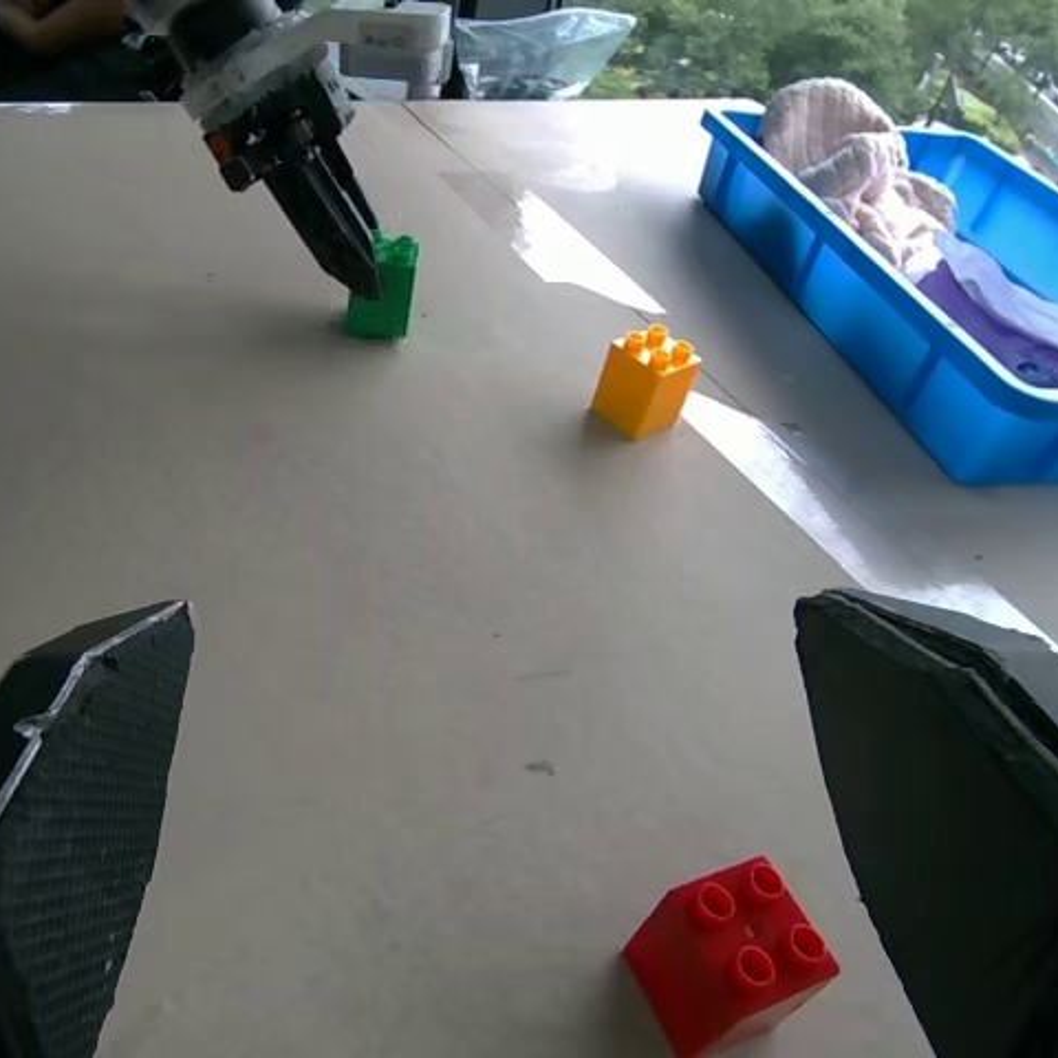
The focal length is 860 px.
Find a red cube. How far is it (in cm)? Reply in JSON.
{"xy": [728, 957], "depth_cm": 19.3}
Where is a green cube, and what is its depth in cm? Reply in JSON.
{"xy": [384, 318], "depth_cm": 40.7}
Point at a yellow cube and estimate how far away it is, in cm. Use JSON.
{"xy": [649, 369], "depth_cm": 36.2}
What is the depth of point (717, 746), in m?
0.271
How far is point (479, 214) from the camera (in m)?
0.529
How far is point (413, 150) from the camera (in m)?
0.593
